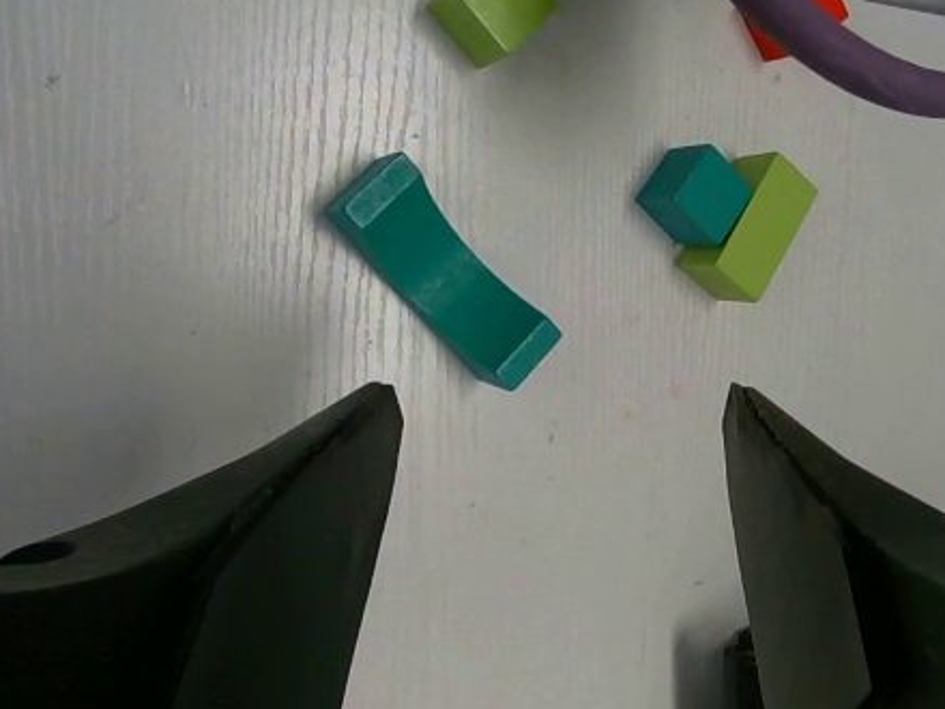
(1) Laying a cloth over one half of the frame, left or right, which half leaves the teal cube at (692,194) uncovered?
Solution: left
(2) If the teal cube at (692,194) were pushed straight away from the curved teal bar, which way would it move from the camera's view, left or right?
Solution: right
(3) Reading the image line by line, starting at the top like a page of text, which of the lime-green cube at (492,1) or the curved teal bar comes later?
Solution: the curved teal bar
